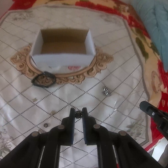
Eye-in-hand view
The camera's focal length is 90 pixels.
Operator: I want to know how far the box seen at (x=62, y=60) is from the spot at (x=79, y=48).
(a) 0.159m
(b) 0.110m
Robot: b
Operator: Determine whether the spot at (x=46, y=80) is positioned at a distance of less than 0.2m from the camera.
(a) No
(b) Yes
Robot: a
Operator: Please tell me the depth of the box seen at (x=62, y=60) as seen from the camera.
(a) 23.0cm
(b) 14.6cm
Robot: a
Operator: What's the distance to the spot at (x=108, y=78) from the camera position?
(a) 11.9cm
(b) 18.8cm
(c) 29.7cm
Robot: c
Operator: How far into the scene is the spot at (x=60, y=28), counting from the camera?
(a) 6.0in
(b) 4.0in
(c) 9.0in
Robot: c
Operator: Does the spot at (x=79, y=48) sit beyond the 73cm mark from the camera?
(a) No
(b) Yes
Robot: a
